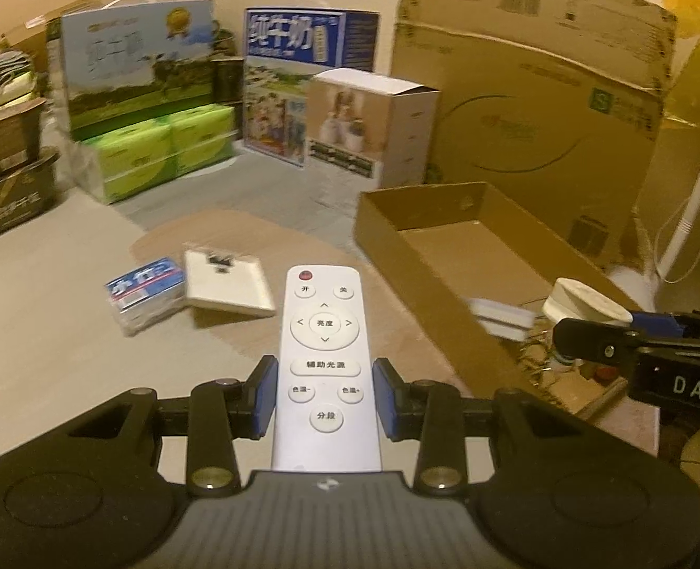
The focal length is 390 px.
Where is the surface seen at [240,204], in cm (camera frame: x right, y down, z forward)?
(-15.4, -11.3, 53.3)

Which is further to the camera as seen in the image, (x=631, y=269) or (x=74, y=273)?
(x=631, y=269)

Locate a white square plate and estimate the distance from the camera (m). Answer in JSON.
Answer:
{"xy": [228, 287], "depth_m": 0.366}

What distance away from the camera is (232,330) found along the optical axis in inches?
13.70

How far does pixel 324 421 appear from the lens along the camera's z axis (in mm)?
131

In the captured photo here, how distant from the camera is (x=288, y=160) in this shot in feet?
2.180

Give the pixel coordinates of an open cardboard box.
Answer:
[448, 274]

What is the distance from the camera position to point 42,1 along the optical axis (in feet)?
2.766

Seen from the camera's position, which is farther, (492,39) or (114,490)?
(492,39)

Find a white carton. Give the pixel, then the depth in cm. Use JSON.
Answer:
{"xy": [372, 127], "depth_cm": 44.8}

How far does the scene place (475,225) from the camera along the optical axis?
55.4cm

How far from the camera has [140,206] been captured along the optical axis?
500 millimetres

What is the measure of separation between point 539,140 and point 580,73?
0.369ft

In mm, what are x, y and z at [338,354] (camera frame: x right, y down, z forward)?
(-4, 28, 155)

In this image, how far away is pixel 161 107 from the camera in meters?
0.546

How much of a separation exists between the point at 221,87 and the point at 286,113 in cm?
17.3

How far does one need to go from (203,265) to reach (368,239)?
0.187 metres

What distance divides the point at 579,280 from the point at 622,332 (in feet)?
1.074

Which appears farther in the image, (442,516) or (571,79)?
(571,79)

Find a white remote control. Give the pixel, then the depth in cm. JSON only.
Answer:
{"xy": [326, 358], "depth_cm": 15.3}

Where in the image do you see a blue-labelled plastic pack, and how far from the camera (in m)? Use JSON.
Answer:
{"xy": [145, 292], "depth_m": 0.327}

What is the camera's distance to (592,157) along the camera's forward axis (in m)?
0.422
